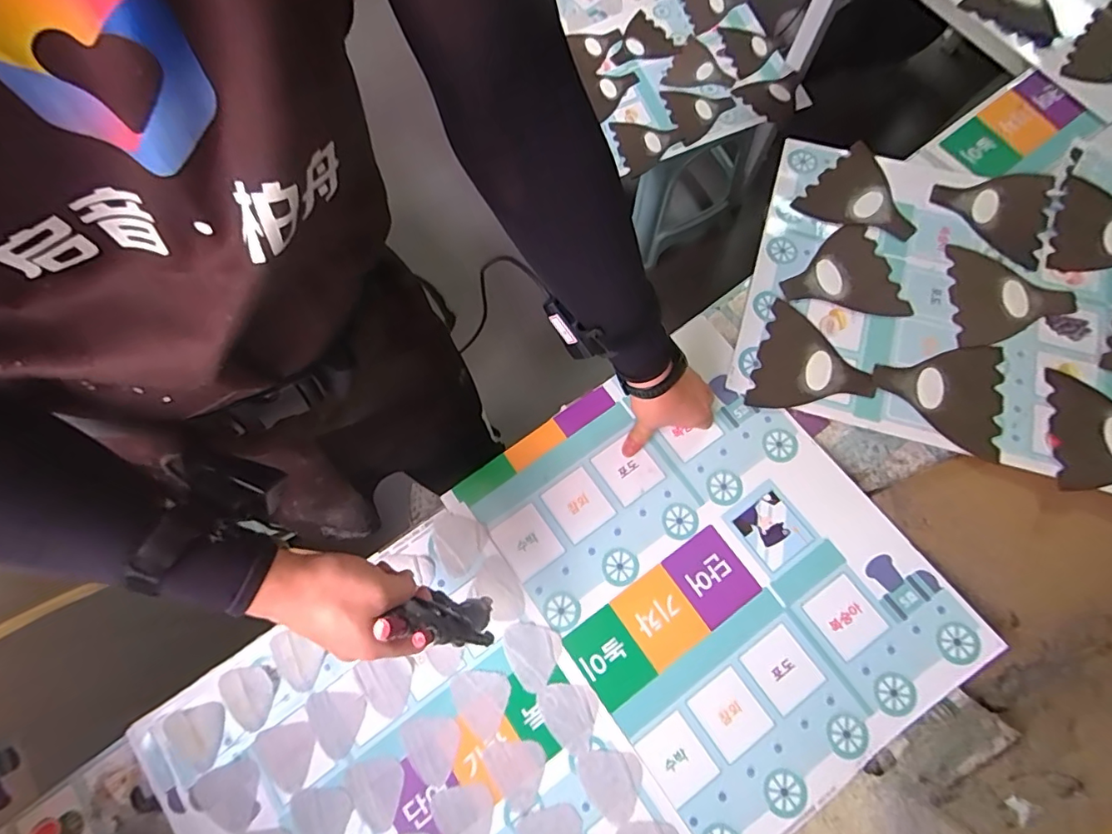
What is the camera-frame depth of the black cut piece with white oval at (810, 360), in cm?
61.3
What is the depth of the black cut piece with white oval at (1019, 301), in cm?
63.0
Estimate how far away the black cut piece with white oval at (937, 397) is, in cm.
59.8
